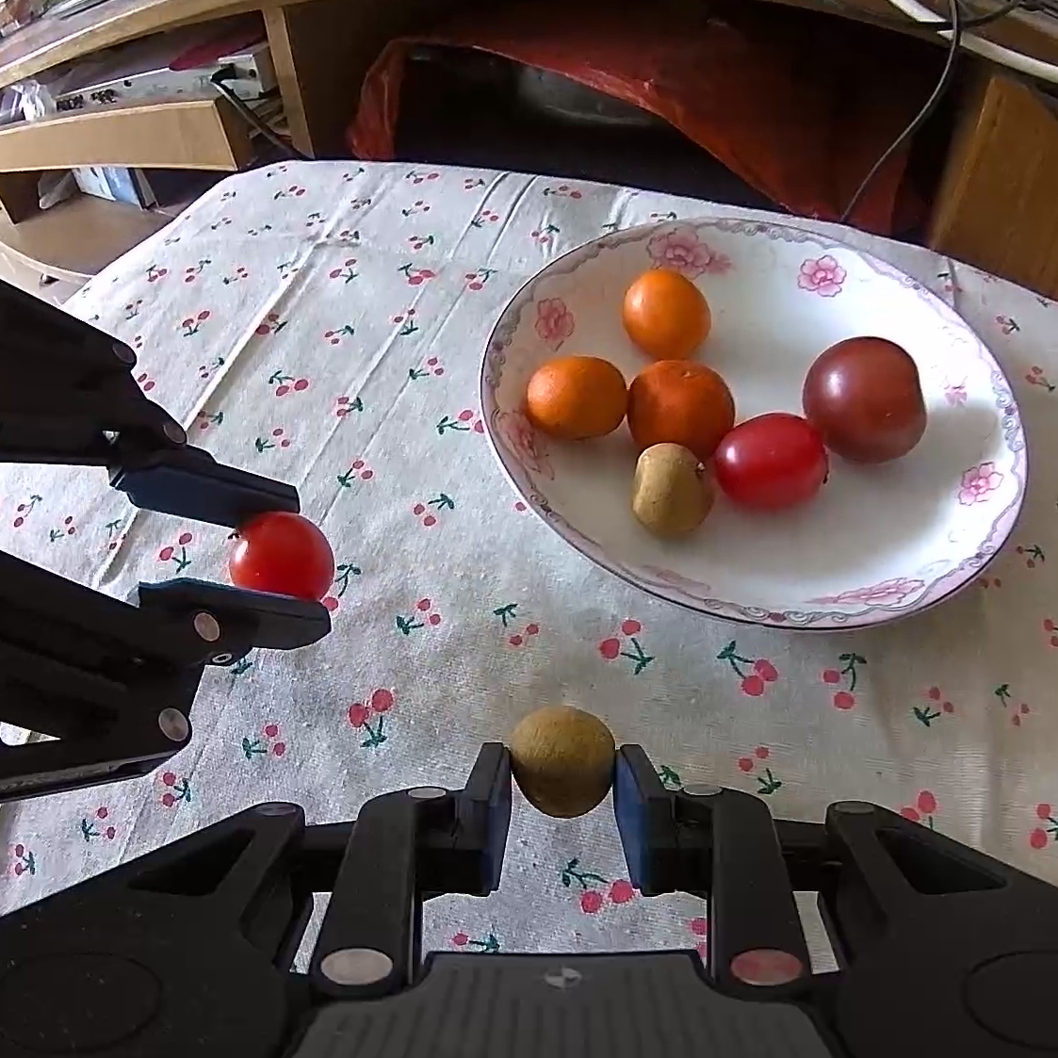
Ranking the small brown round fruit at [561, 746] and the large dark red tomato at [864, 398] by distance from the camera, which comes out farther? large dark red tomato
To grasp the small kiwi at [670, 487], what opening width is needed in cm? 2.2
